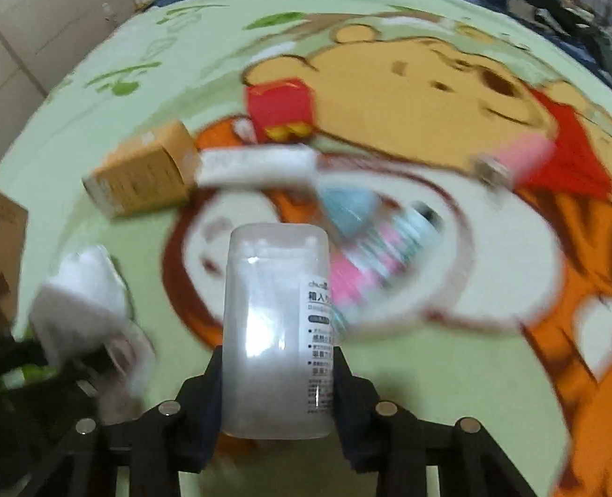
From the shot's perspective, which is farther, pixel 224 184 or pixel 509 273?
pixel 224 184

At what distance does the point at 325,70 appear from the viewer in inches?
10.56

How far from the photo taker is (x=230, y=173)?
0.657 ft

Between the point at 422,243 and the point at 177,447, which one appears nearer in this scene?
the point at 177,447

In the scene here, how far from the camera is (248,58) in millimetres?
297

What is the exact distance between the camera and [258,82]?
26.9 centimetres

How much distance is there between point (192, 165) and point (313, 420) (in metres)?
0.186

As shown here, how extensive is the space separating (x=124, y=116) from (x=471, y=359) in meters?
0.408

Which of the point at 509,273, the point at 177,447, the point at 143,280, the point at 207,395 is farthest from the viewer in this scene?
the point at 143,280

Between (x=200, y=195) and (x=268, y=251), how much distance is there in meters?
0.122

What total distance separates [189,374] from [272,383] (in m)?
0.086

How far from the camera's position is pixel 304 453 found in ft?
0.412

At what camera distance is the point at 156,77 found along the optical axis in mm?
311

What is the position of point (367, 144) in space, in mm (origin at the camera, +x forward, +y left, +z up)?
(214, -50, 82)

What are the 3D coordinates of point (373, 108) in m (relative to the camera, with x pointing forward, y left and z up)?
(0.233, -0.062, 0.126)

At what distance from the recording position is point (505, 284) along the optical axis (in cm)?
15.6

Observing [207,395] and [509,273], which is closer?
[207,395]

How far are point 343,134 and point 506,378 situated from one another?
211 millimetres

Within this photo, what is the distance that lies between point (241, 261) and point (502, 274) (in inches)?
6.44

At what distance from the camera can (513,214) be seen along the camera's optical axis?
0.570ft

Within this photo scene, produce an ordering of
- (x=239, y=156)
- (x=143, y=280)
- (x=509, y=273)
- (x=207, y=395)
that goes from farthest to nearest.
(x=239, y=156), (x=143, y=280), (x=509, y=273), (x=207, y=395)

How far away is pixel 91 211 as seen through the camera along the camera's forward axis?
212mm

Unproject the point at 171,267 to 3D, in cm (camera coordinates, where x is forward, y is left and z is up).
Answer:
(18.4, 9.2, -1.2)
